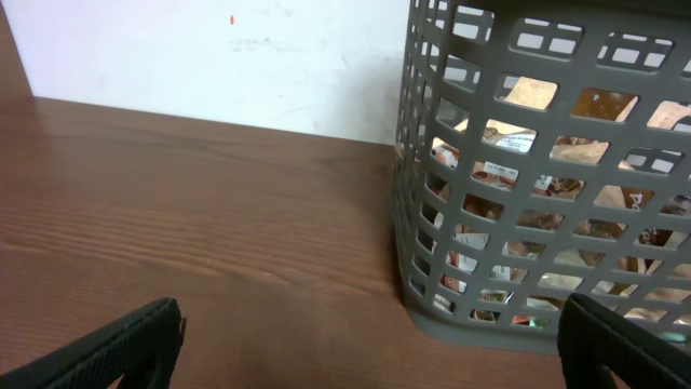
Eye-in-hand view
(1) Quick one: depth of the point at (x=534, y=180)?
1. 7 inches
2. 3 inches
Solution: 1
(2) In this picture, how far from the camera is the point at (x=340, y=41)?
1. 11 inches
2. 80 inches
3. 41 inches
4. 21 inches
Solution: 4
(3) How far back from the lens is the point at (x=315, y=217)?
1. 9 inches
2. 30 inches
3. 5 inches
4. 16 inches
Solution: 4
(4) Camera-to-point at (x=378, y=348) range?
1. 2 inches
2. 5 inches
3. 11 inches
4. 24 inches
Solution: 3
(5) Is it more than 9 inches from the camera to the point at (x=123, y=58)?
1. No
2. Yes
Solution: 2
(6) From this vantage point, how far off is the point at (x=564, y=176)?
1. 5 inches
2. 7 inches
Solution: 2
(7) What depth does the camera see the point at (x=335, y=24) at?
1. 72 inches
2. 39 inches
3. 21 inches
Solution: 3
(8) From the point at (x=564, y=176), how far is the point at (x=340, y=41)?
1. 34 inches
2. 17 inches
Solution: 2
